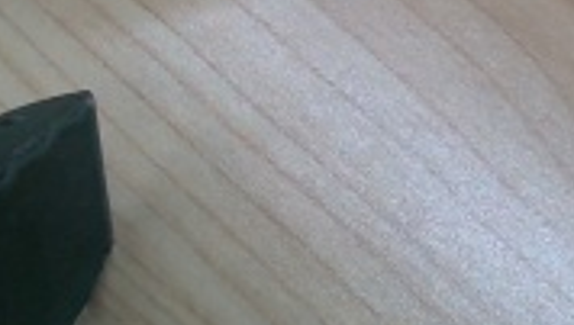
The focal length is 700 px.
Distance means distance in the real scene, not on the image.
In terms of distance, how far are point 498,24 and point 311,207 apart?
0.135ft

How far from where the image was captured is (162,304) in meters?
0.099

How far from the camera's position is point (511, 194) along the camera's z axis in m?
0.097

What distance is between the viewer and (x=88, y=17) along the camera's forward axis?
116 millimetres

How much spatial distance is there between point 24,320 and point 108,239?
0.028 m

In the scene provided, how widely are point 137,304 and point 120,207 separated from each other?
14 millimetres

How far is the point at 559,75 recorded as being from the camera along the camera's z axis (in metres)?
0.102

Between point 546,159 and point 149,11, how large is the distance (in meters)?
0.066

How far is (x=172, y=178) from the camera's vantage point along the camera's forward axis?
105 millimetres

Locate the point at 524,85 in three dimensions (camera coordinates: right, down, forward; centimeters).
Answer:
(3.6, -1.2, 10.2)

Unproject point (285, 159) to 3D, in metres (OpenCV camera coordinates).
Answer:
(0.000, -0.001, 0.103)

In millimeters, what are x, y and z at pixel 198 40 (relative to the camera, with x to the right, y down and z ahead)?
(-14, -19, 112)

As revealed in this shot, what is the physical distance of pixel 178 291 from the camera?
0.099m

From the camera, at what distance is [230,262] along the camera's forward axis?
0.099 meters

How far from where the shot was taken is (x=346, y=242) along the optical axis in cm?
9.8

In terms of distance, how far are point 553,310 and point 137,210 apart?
58mm

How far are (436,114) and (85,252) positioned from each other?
51mm

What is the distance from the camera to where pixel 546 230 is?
0.094m
